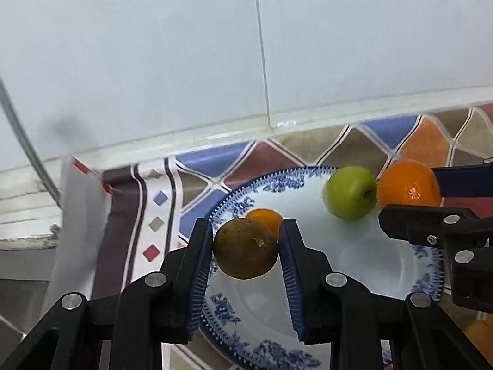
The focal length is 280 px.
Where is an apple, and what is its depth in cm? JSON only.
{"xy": [349, 191], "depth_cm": 23.1}
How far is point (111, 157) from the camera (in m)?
0.309
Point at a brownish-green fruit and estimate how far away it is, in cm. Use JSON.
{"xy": [244, 248], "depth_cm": 10.6}
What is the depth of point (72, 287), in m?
0.202
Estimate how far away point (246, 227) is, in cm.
11.1
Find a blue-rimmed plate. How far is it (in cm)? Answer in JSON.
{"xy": [247, 321], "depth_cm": 18.2}
